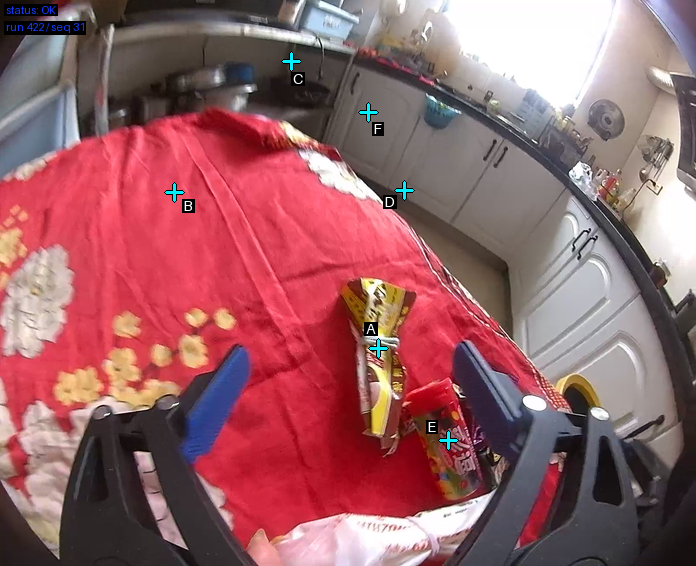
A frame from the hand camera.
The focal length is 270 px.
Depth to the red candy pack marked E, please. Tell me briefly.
About 14 centimetres from the camera.

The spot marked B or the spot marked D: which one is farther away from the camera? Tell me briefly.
It would be the spot marked D.

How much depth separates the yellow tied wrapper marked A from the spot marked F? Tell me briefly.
Estimated 103 centimetres.

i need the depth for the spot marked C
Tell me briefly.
Maybe 111 centimetres.

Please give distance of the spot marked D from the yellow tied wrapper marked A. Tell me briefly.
The distance is about 138 centimetres.

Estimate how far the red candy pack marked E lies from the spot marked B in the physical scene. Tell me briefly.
~33 centimetres

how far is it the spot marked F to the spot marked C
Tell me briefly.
About 55 centimetres.

